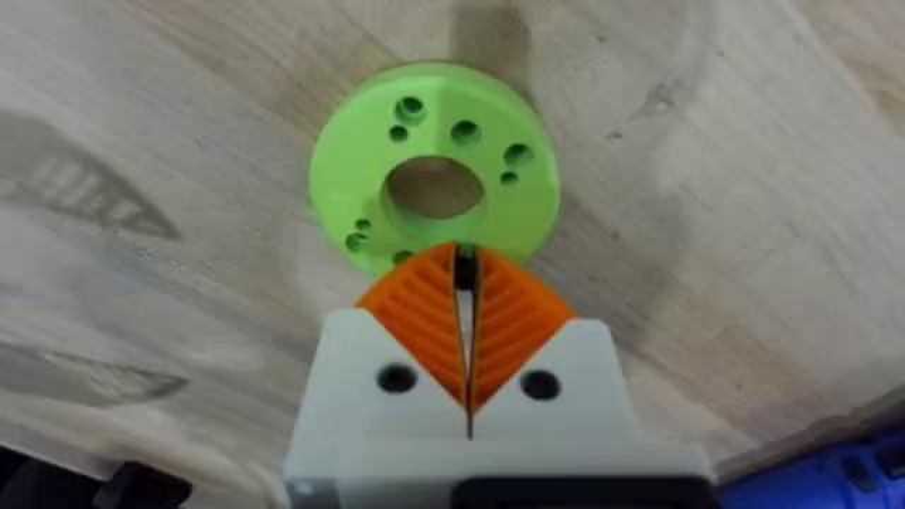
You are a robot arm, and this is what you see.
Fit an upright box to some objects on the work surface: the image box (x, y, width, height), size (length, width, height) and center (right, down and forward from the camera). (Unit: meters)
- green plastic ring: [310, 64, 250, 212]; [0.085, 0.070, 0.030]; [-0.009, -0.031, 0.182] m

